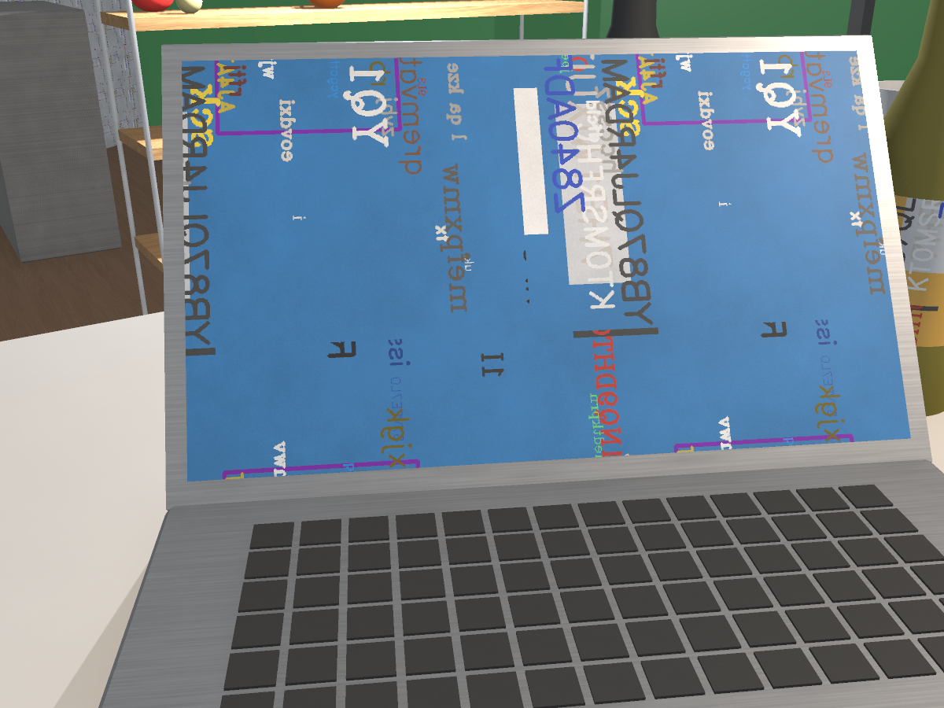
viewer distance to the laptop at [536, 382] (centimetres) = 41
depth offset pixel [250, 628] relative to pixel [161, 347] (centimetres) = -26
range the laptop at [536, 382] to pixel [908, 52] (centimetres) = 412
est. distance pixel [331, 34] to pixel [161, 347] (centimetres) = 415
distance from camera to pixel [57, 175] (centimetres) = 280
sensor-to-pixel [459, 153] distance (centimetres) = 43
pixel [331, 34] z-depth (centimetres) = 442
